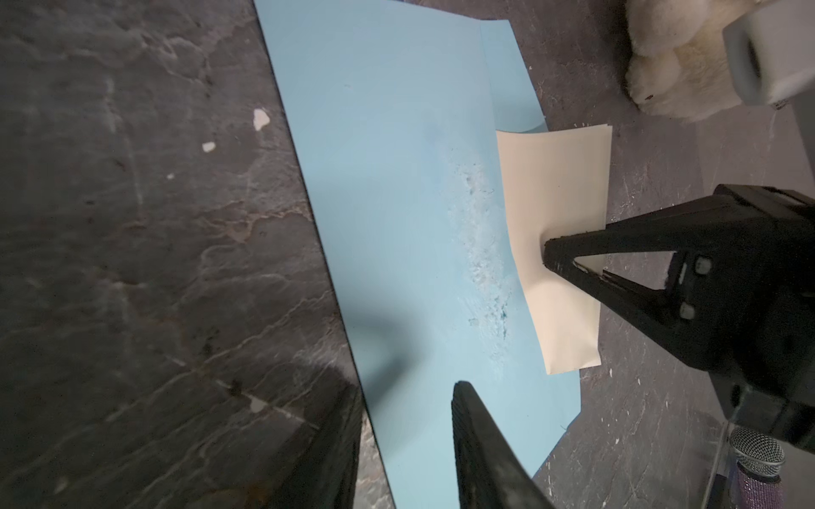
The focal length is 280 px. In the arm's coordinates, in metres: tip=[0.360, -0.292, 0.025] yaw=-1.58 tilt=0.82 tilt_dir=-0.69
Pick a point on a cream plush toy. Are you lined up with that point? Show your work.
Cream plush toy: pixel (680, 83)
Where the gripper would land if it went straight down: (385, 394)
Error right in the picture ≈ 0.276 m
Error up in the picture ≈ 0.200 m
Picture right, in the arm's axes = (cos(yaw), sin(yaw)) = (cos(-1.58), sin(-1.58)) = (-0.009, -1.000)
Picture up, in the arm's axes = (-sin(yaw), cos(yaw)) = (1.000, -0.009)
Move = error right × picture right + error up × picture up = 0.276 × (-0.009, -1.000) + 0.200 × (1.000, -0.009) = (0.198, -0.278) m
Target = tip + move = (0.360, -0.292) + (0.198, -0.278) = (0.558, -0.570) m
Distance to move = √(0.198² + (-0.278)²) = 0.341 m
Lined up (within 0.02 m)? 0.341 ≥ 0.02, so no
